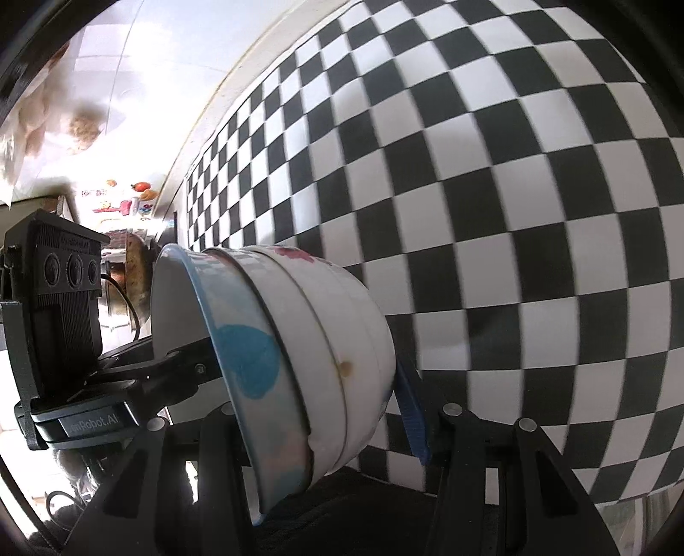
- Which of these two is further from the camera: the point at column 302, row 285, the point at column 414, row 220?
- the point at column 414, row 220
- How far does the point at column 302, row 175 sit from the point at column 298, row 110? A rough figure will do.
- about 9 cm
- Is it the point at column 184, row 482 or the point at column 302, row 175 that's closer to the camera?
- the point at column 184, row 482
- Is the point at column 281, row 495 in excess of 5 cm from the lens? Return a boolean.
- true
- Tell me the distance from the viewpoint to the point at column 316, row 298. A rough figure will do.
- about 9 cm
